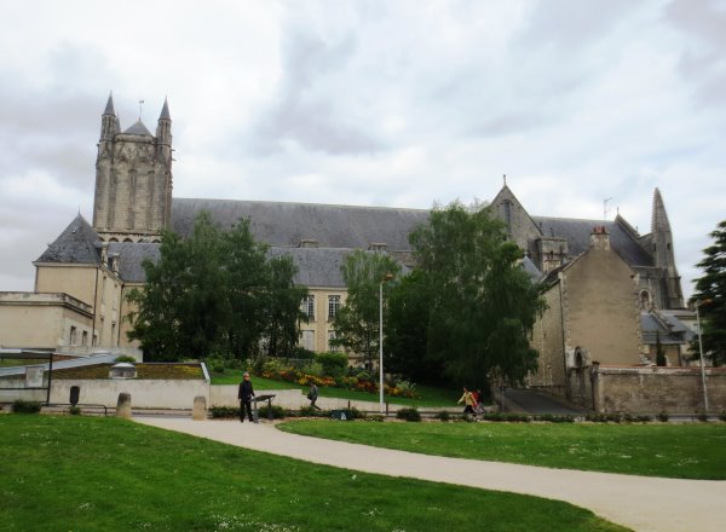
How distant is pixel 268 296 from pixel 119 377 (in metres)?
17.2

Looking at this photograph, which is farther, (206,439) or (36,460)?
(206,439)

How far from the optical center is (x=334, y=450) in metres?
15.7

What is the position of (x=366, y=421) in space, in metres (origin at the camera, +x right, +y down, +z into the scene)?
(0.10, 5.29, 23.84)

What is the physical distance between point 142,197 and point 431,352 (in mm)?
38992

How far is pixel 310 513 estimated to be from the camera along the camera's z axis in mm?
9570

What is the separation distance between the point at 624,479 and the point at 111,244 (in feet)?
176

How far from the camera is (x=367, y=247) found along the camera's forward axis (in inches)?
2734

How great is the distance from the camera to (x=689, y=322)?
212ft

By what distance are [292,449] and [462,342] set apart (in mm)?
24062

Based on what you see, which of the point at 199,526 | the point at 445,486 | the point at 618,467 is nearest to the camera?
the point at 199,526

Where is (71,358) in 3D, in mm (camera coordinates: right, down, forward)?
(-14108, 4488, 34000)

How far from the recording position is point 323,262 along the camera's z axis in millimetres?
60312

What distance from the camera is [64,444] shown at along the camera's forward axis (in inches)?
548

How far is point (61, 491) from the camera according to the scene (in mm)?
10367

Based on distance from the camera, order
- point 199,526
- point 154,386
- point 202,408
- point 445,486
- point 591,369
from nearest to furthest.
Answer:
point 199,526 < point 445,486 < point 202,408 < point 154,386 < point 591,369

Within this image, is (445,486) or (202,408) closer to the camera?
(445,486)

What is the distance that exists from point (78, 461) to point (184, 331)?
29356 mm

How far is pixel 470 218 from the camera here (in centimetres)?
4212

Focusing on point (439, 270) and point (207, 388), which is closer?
point (207, 388)

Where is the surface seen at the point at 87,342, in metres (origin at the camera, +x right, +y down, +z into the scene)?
(-18.19, 5.08, 46.34)

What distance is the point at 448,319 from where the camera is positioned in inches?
1524

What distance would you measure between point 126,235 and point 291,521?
205 ft
